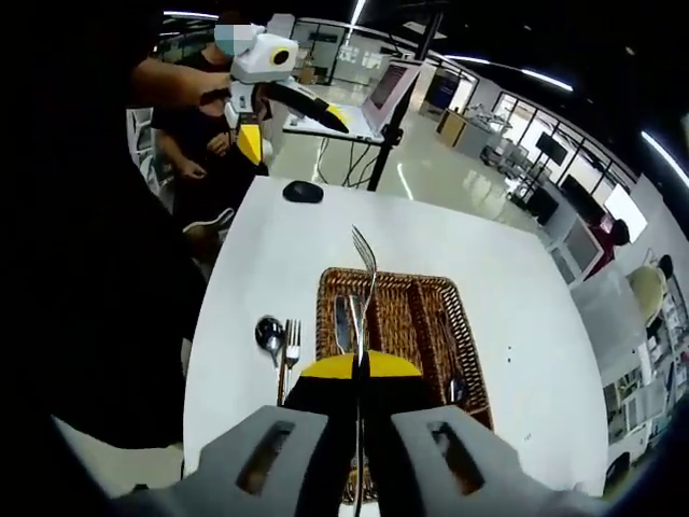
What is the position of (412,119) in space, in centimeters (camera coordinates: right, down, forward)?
(145.2, -348.9, 516.5)

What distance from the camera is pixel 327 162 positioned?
2418mm

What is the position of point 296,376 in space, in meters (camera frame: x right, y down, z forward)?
(-0.086, 0.176, 0.274)

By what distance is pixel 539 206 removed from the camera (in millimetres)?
3236

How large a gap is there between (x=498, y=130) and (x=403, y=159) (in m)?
3.251

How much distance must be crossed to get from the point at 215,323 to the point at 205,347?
0.043m

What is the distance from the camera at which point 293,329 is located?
32.2 centimetres

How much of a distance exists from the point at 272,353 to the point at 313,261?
7.61 inches

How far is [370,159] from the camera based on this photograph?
272.5 cm

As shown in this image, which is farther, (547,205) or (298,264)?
(547,205)

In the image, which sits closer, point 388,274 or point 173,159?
point 388,274

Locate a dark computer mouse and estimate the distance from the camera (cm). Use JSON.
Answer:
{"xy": [303, 192], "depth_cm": 51.7}

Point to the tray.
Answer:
[431, 312]

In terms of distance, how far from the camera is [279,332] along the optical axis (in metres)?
0.306

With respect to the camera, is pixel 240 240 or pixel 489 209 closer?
pixel 240 240

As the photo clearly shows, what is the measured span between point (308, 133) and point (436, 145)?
172.92 inches

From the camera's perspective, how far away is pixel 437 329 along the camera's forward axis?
0.383 metres

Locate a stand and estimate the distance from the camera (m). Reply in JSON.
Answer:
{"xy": [384, 153], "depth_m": 0.739}

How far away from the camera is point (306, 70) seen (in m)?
4.796

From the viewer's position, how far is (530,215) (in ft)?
11.355
